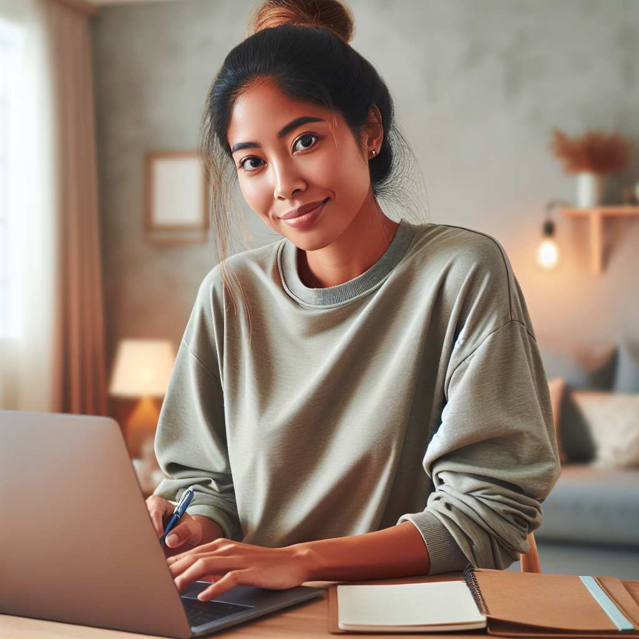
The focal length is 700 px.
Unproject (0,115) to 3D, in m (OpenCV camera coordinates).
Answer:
(-1.64, -1.05, 3.63)

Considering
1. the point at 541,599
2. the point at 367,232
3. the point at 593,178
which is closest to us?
the point at 541,599

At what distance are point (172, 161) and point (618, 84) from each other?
7.90ft

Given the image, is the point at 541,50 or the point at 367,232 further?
the point at 541,50

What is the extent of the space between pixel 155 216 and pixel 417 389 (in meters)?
3.41

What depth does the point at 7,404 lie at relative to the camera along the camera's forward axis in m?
3.62

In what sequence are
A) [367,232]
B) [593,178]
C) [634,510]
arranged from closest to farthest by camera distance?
[367,232]
[634,510]
[593,178]

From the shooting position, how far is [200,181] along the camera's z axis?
3994 mm

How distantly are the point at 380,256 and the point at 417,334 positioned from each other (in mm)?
171

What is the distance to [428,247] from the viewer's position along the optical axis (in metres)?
1.00

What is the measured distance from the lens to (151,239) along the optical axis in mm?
4113

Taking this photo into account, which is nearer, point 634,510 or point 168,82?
point 634,510

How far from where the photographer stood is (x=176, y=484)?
1.04m

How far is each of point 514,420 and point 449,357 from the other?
5.2 inches

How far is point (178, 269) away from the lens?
13.4 feet

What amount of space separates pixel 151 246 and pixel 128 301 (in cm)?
36

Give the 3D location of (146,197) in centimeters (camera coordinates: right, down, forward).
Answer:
(-101, -71, 411)

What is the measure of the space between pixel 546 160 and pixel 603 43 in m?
0.61

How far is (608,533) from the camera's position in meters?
2.71

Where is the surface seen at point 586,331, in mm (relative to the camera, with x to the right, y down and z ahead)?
(1361, 62, 3594)

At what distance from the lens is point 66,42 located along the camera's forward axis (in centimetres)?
389

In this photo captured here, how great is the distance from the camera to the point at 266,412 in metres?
1.01

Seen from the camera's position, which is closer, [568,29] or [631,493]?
[631,493]
